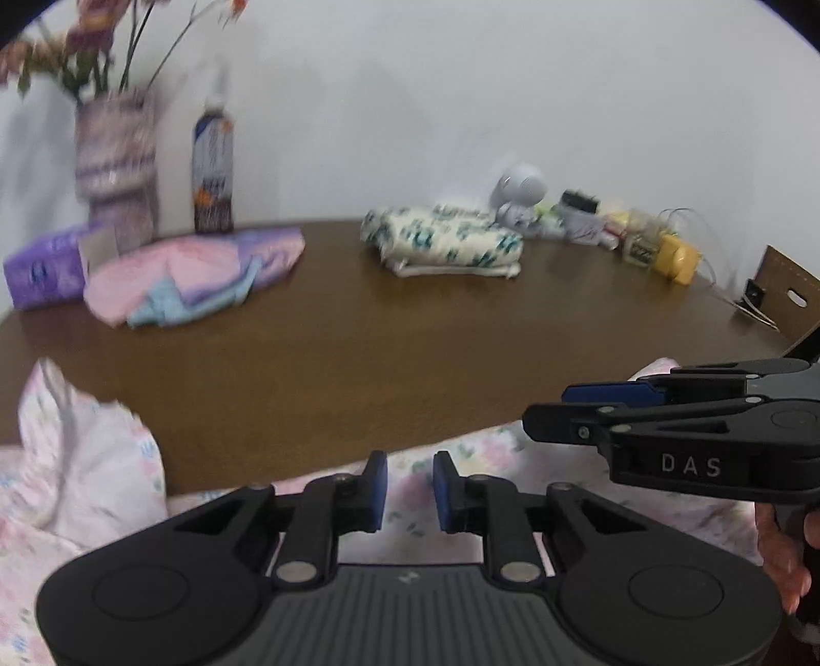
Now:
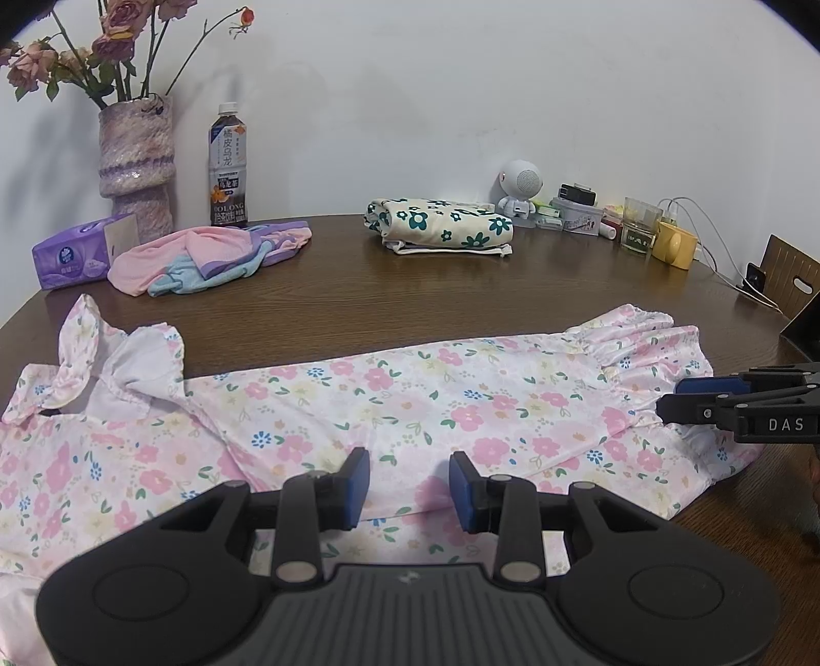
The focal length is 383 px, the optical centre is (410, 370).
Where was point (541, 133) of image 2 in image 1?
[546, 137]
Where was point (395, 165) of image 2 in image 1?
[393, 167]
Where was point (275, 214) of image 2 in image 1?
[264, 216]
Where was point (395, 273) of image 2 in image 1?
[395, 295]
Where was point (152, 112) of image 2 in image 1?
[132, 108]
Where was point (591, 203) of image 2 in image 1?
[593, 210]
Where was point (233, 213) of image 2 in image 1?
[219, 218]
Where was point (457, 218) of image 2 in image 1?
[464, 236]
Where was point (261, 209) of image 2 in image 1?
[248, 212]
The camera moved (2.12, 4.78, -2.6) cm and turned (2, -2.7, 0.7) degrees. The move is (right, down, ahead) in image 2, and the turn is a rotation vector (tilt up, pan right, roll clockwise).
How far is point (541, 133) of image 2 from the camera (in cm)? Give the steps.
Same point in image 1: (546, 137)
Lens distortion: too large to triangulate
Depth: about 65.0 cm
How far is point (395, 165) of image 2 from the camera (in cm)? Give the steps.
Same point in image 1: (393, 167)
Lens distortion: too large to triangulate
Depth: about 62.6 cm
